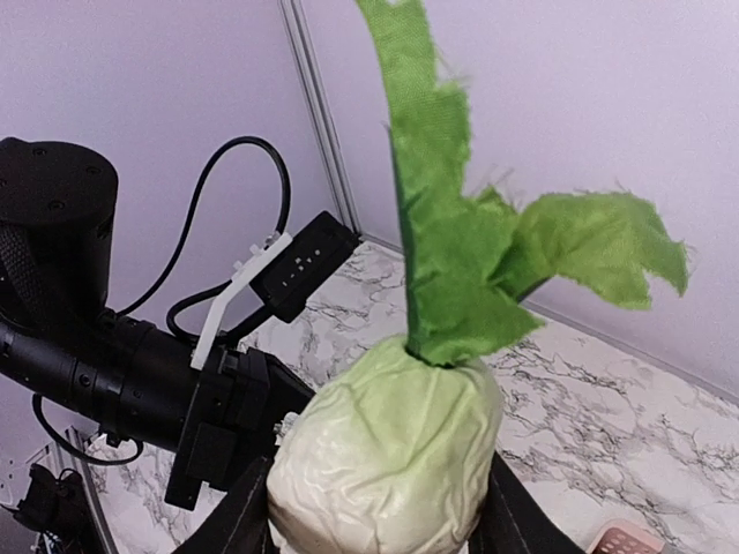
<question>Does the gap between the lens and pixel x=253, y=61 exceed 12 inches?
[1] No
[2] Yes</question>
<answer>[2]</answer>
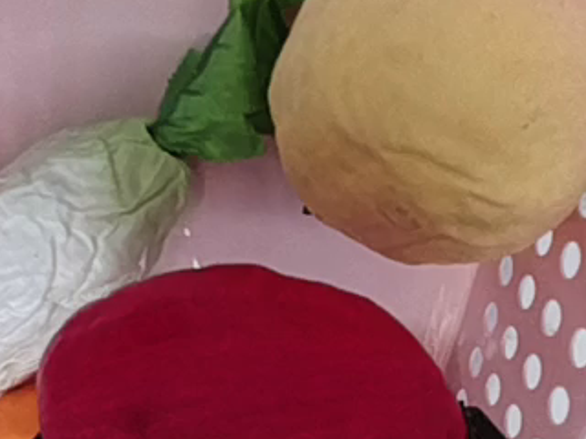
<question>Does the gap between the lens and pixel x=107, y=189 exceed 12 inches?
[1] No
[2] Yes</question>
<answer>[1]</answer>
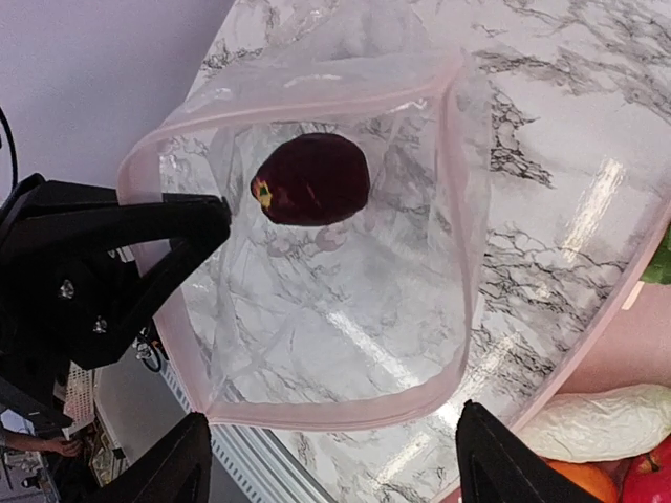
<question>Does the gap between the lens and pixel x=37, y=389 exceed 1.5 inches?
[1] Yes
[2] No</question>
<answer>[1]</answer>
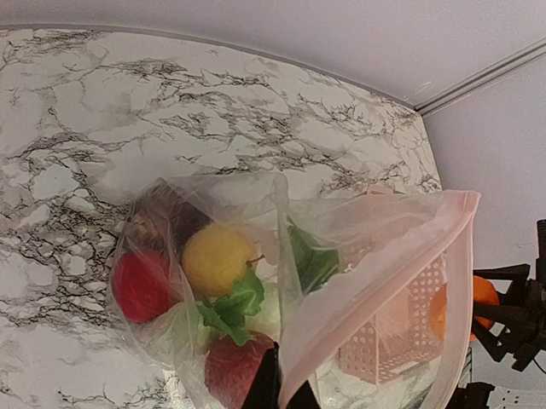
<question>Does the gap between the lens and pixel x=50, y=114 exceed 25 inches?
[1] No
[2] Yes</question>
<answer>[1]</answer>
